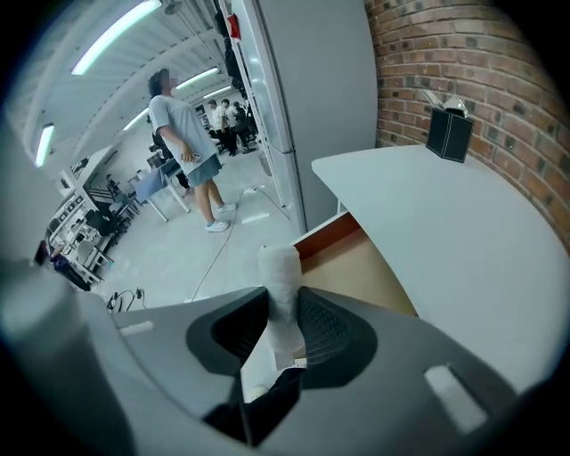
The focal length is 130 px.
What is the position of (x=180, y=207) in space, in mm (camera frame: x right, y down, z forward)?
(-1897, -290, 2096)

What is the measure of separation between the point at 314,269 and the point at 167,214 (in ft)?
9.255

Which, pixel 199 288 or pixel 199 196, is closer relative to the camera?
pixel 199 288

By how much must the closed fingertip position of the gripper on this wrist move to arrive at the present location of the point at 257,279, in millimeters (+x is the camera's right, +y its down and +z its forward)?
(-178, 344, 791)

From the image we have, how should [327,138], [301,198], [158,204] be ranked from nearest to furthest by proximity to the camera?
[327,138]
[301,198]
[158,204]

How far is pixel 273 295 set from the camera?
10.1 cm

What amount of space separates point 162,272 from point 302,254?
5.273ft

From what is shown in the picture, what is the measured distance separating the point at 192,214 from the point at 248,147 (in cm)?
308.0

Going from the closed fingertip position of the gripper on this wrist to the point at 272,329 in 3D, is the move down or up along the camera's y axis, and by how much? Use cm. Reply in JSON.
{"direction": "down", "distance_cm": 4.3}

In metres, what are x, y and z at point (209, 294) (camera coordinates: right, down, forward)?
(-0.564, 0.542, 0.874)

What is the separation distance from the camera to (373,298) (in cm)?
26.5

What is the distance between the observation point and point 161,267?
3.841ft

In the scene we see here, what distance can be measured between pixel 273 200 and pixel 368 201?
139.1 centimetres

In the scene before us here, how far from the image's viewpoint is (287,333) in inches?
3.96

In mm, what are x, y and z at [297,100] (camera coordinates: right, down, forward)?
(50, -479, 415)

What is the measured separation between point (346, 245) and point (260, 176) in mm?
1940

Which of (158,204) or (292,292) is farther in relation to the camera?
(158,204)

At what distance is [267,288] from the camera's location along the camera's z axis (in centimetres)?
10.3

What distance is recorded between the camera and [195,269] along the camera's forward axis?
1065mm

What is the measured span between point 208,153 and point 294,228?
3.249 feet

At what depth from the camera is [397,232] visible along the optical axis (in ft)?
0.403

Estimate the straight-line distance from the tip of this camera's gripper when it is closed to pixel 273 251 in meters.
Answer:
0.030

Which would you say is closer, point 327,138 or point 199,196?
point 327,138

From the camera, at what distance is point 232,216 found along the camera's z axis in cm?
148.1

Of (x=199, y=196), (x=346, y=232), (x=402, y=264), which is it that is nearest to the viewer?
(x=402, y=264)

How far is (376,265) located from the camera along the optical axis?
30.3 cm

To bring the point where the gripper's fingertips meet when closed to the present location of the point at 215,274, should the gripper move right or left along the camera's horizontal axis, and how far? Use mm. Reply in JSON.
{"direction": "left", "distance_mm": 557}
